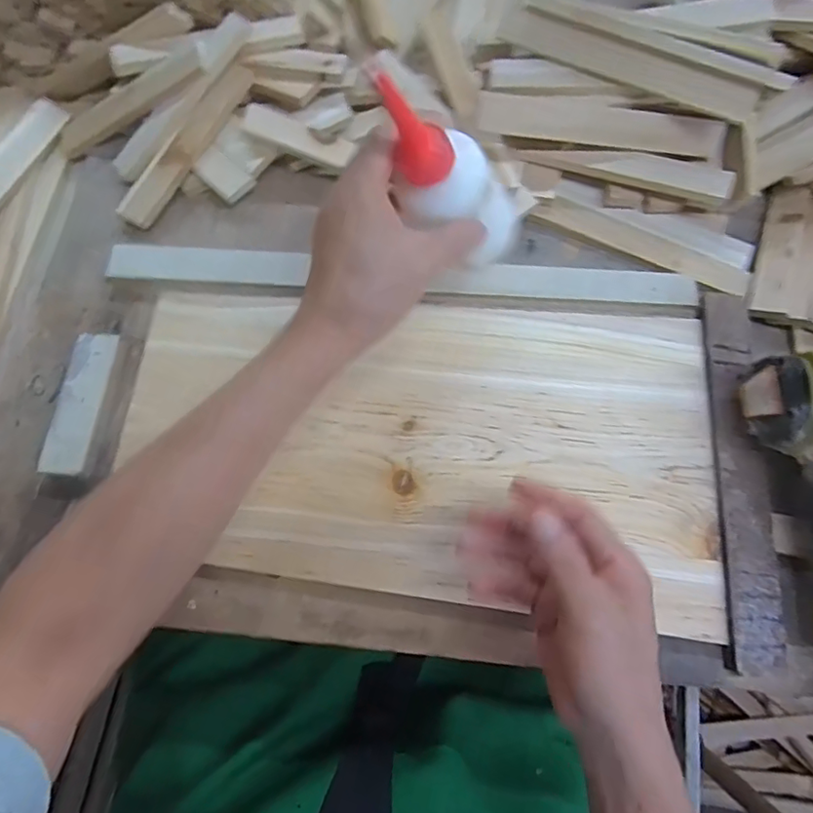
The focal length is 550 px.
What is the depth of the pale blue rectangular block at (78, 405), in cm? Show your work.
Edges: (99, 333), (58, 475)
Physical size ≈ 10.8 cm
Size in pixels = √((99 - 58)² + (475 - 333)²) = 148 px
Depth = focal length × physical size / size in pixels = 550 × 10.8 / 148 = 40.1 cm
